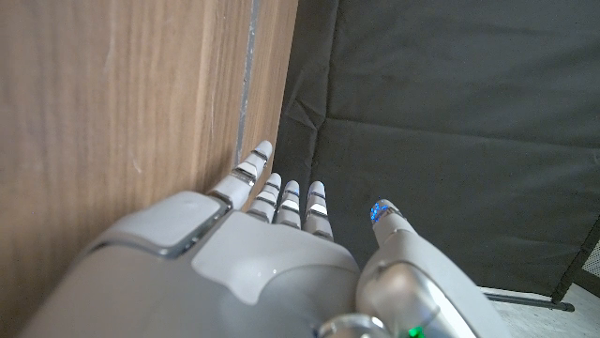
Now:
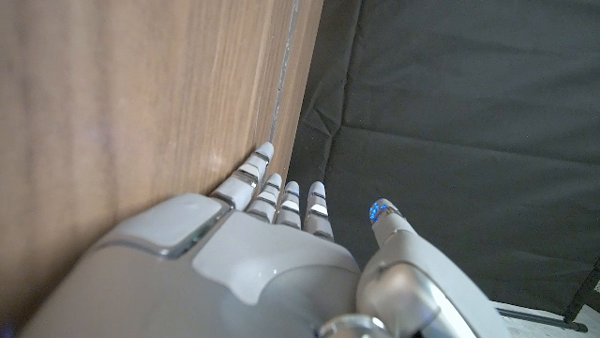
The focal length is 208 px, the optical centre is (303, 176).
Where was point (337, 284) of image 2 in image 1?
on the gripper
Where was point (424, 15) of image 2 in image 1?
out of view
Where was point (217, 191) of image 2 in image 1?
on the gripper
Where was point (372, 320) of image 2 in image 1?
on the gripper
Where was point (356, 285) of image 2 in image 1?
on the gripper
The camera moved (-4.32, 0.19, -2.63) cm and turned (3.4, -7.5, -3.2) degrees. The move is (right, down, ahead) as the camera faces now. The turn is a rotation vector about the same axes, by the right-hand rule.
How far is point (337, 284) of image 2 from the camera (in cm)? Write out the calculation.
Match in image 1: it moves with the camera, so can't triangulate
Depth ≈ 6.3 cm
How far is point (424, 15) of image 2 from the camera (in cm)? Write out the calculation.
Match in image 1: out of view, so can't triangulate
Depth ≈ 43.5 cm
